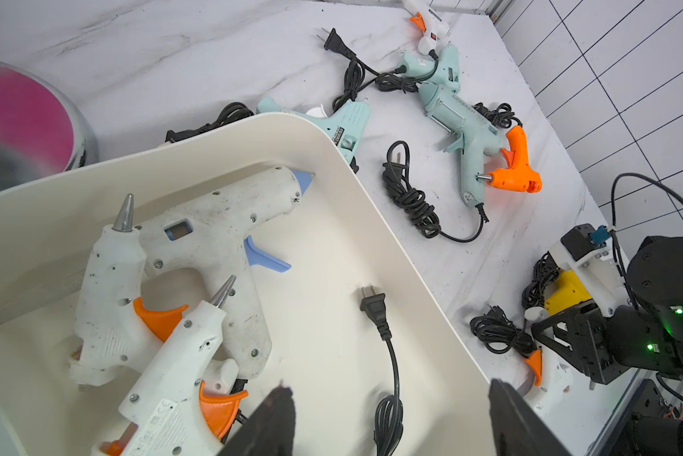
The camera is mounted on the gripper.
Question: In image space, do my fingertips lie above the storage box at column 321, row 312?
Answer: no

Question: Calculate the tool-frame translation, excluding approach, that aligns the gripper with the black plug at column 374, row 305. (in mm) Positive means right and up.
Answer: -10, -129

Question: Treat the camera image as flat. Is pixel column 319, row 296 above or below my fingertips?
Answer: above

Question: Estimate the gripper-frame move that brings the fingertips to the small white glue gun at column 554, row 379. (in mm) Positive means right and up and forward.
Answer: 199, -228, 182

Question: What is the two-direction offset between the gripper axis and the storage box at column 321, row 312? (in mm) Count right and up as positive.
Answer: -63, -129

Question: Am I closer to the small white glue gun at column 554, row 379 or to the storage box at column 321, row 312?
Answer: storage box

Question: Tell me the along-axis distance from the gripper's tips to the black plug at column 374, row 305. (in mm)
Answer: 186

